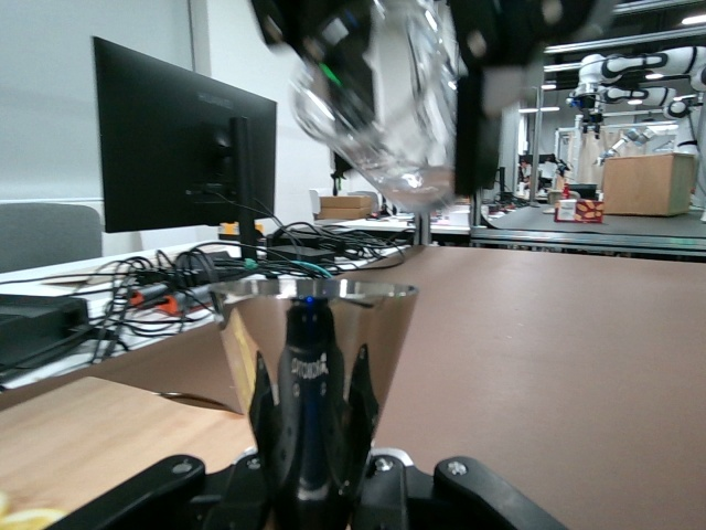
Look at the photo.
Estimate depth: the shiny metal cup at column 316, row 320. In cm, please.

About 7.6 centimetres.

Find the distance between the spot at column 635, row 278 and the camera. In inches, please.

About 33.1 inches.

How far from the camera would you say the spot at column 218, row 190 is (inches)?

Depth: 38.7 inches.

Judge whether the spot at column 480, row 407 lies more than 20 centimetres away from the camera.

yes

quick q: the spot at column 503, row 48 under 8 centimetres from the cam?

no

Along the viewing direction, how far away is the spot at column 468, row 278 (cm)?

The spot at column 468, row 278 sits about 85.3 centimetres away.

